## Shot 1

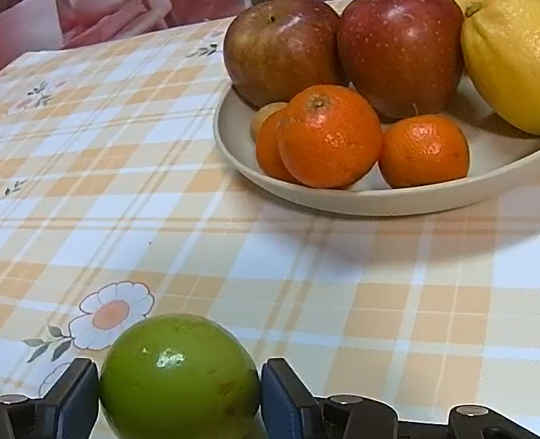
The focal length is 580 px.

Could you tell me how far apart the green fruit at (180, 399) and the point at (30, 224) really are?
22.7 cm
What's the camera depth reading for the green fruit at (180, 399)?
13.0 cm
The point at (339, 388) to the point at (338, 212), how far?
7.3 cm
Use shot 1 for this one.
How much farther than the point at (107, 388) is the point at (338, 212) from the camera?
8.8 cm
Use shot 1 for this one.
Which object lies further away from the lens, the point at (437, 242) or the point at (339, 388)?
the point at (437, 242)
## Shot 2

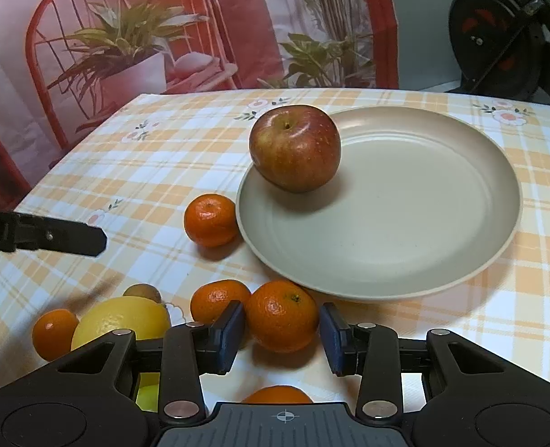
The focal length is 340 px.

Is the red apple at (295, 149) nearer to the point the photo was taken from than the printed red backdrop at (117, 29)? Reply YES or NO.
YES
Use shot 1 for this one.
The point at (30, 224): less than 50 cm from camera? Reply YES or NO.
YES
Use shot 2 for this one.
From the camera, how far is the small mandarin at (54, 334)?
18.7 cm
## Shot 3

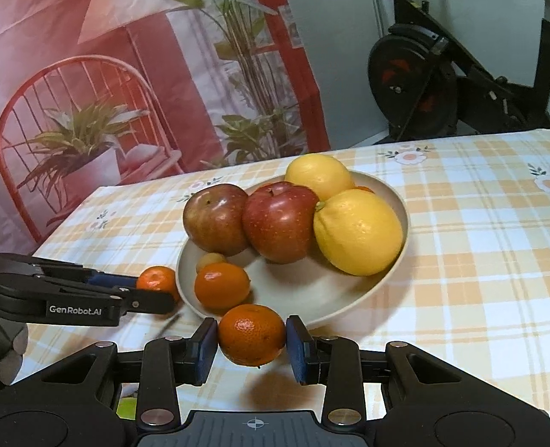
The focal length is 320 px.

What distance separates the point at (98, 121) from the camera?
61.6 cm
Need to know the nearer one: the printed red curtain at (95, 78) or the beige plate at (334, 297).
the beige plate
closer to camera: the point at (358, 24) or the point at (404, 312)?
the point at (404, 312)
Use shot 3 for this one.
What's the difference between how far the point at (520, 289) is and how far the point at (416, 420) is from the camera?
11.9 cm
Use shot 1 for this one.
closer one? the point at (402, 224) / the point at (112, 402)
the point at (112, 402)
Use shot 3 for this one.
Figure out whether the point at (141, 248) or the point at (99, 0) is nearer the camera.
the point at (141, 248)
